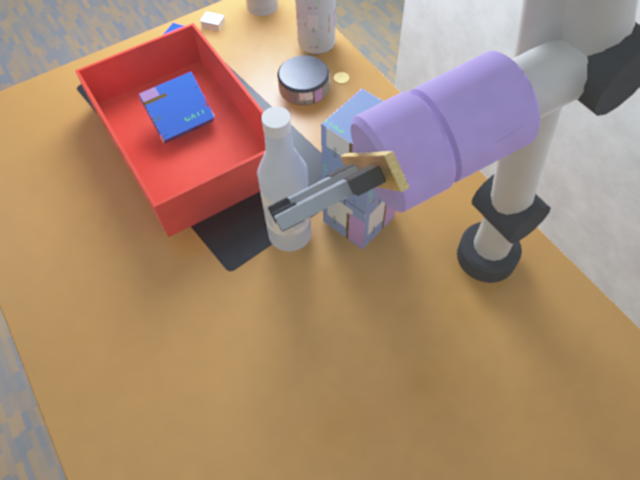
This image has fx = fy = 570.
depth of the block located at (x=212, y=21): 100.8 cm
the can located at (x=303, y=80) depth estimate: 90.2 cm
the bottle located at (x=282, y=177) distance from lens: 64.9 cm
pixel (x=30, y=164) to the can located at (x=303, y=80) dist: 44.0 cm
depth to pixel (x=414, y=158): 35.8 cm
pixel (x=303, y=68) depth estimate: 91.6 cm
